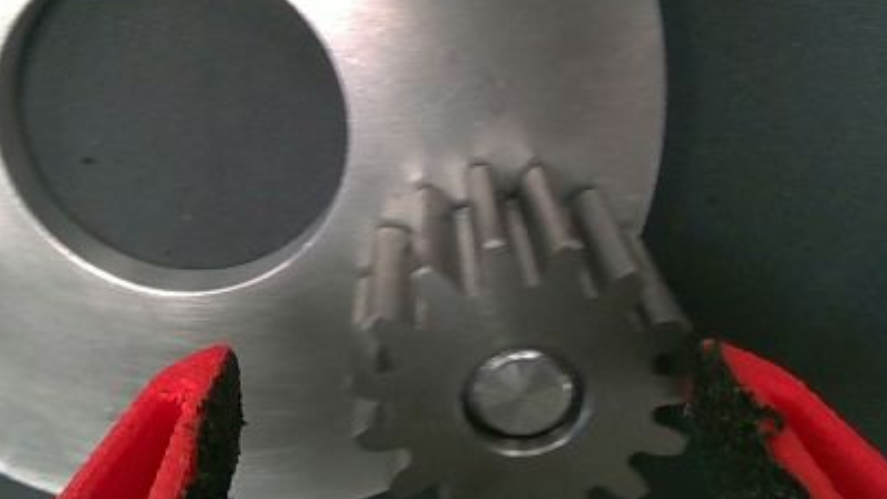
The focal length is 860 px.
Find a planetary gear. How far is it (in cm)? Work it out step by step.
Location: (515, 372)
Edges: (362, 349), (674, 349)
Apparent size = 674 − 362 = 312 px
True size ≈ 3.5 cm
Depth = focal length × true size / apparent size = 860 × 3.5 / 312 = 9.6 cm
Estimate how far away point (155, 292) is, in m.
0.127
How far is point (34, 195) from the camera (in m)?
0.125
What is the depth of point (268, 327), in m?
0.128
